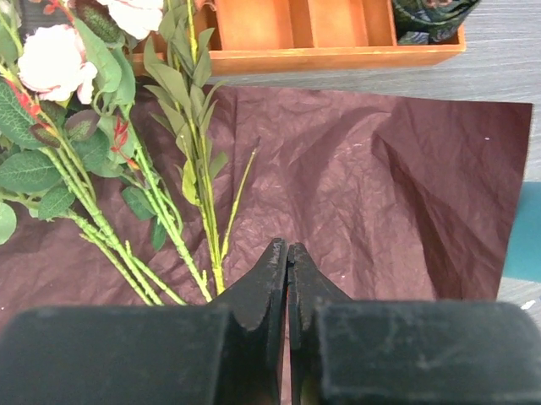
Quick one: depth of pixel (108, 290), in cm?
32.4
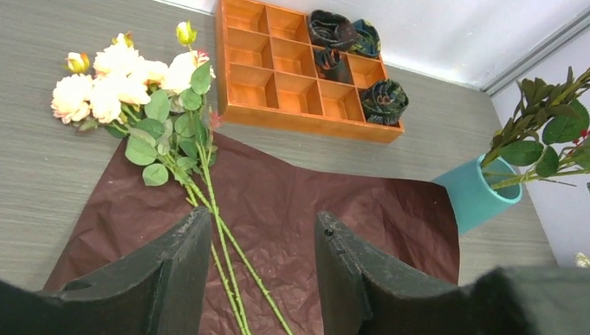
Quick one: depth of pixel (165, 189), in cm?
51.2
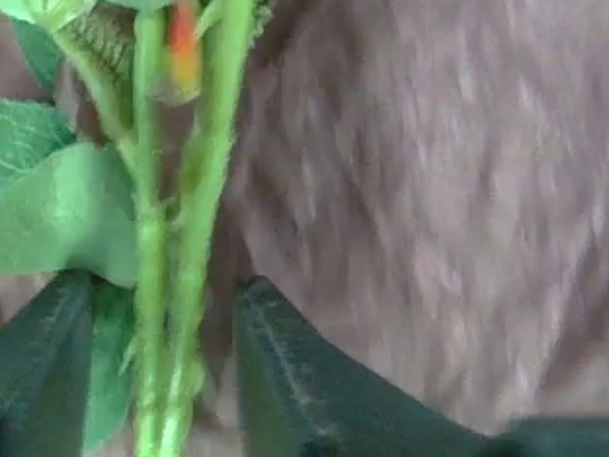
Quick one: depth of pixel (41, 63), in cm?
12.9
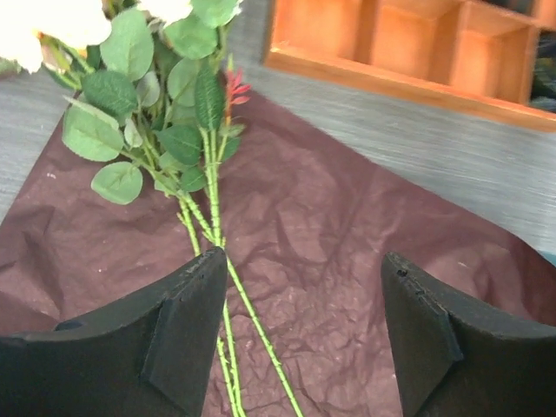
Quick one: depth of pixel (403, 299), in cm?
10.9
